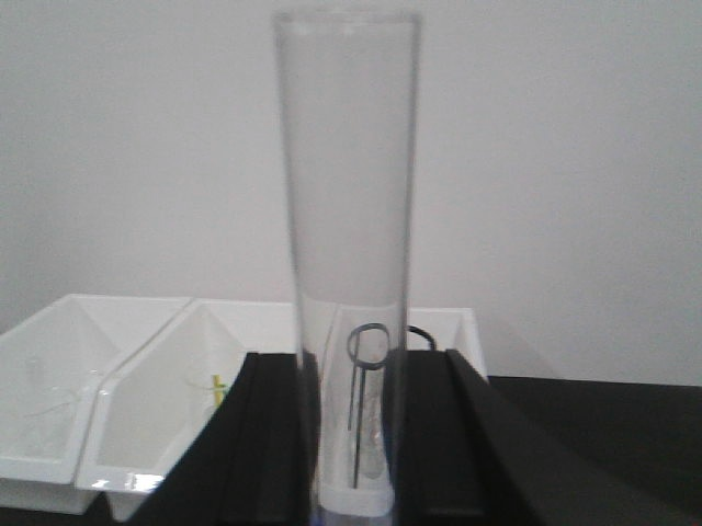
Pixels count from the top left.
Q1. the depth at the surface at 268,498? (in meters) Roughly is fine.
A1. 0.07 meters

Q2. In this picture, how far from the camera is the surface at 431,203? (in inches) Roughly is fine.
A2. 24 inches

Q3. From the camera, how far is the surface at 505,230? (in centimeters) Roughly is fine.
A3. 61 centimeters

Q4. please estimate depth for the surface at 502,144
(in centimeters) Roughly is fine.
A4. 59 centimeters

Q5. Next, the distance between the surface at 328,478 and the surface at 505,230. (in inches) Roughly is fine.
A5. 22 inches

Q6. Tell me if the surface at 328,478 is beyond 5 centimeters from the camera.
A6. yes

